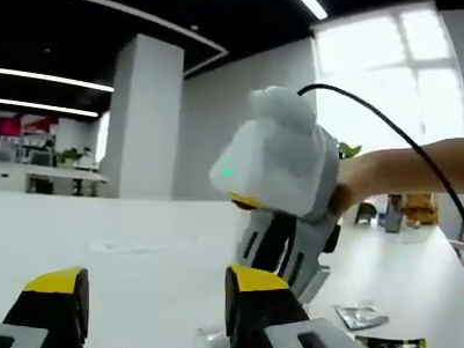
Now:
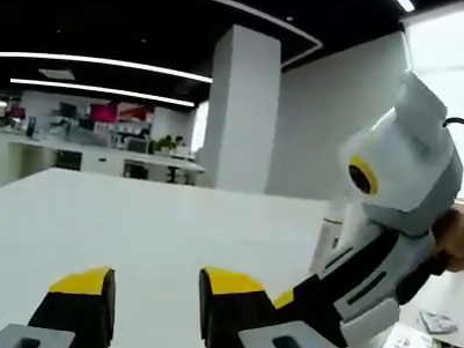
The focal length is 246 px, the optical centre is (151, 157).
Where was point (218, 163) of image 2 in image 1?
[120, 173]
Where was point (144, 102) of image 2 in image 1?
[48, 113]
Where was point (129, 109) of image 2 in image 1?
[33, 121]
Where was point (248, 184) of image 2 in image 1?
[152, 192]
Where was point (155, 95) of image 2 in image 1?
[59, 106]
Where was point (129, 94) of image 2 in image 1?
[33, 105]
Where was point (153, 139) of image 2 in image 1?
[57, 151]
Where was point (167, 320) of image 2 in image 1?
hidden
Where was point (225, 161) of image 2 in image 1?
[127, 169]
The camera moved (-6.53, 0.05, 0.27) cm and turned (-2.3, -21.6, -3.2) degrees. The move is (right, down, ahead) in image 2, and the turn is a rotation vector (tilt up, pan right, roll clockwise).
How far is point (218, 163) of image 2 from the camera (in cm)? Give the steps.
Same point in image 1: (120, 173)
Lens distortion: small
Corrected for the turn = (120, 173) rotated by (2.3, 21.6, 3.2) degrees = (214, 164)
Parallax in x = 214 - 218 = -4 px, too small to triangulate
Depth ≈ 275.8 cm
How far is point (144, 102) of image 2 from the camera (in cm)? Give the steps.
Same point in image 1: (48, 113)
Lens distortion: too large to triangulate
Depth ≈ 453.6 cm
